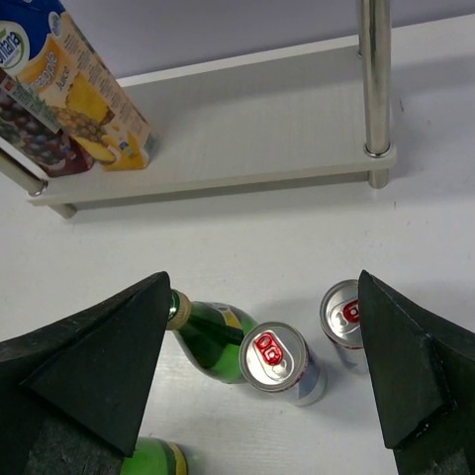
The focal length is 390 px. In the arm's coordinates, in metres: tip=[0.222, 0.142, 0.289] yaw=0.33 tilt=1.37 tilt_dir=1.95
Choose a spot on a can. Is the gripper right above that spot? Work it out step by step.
Can: pixel (280, 365)
Spot straight below the gripper: (346, 381)
Error right in the picture ≈ -0.034 m
Error up in the picture ≈ -0.004 m
Picture right, in the arm's axes = (cos(yaw), sin(yaw)) = (cos(0.33), sin(0.33)) = (0.946, 0.324)
Picture up, in the arm's axes = (-sin(yaw), cos(yaw)) = (-0.324, 0.946)
Move = error right · picture right + error up · picture up = -0.034 · (0.946, 0.324) + (-0.004) · (-0.324, 0.946) = (-0.031, -0.015) m
Goal = tip + move = (0.222, 0.142) + (-0.031, -0.015) = (0.191, 0.127) m
Length of the move = √((-0.031)² + (-0.015)²) = 0.034 m
Lined up (within 0.02 m)? 0.034 ≥ 0.02, so no
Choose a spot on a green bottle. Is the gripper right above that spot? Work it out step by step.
Green bottle: pixel (210, 331)
Spot straight below the gripper: (346, 381)
Error right in the picture ≈ -0.091 m
Error up in the picture ≈ 0.024 m
Picture right, in the arm's axes = (cos(yaw), sin(yaw)) = (cos(0.33), sin(0.33)) = (0.946, 0.324)
Picture up, in the arm's axes = (-sin(yaw), cos(yaw)) = (-0.324, 0.946)
Move = error right · picture right + error up · picture up = -0.091 · (0.946, 0.324) + 0.024 · (-0.324, 0.946) = (-0.094, -0.007) m
Goal = tip + move = (0.222, 0.142) + (-0.094, -0.007) = (0.128, 0.135) m
Length of the move = √((-0.094)² + (-0.007)²) = 0.094 m
Lined up (within 0.02 m)? 0.094 ≥ 0.02, so no
